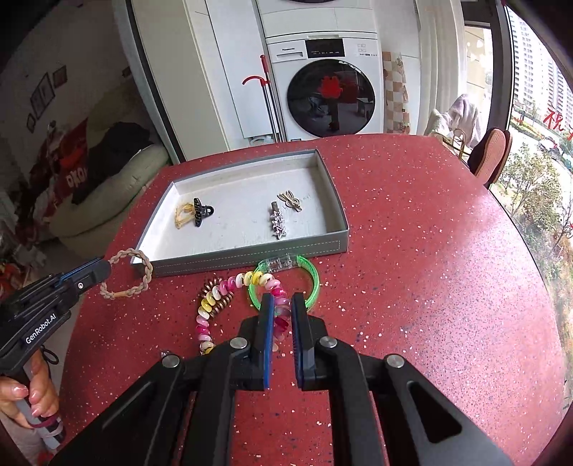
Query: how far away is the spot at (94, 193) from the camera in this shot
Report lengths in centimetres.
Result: In this image, the depth of the spot at (94, 193) is roughly 83.9 cm.
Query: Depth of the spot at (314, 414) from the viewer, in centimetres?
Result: The spot at (314, 414) lies at roughly 14.5 cm from the camera.
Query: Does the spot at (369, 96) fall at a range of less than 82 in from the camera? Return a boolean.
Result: True
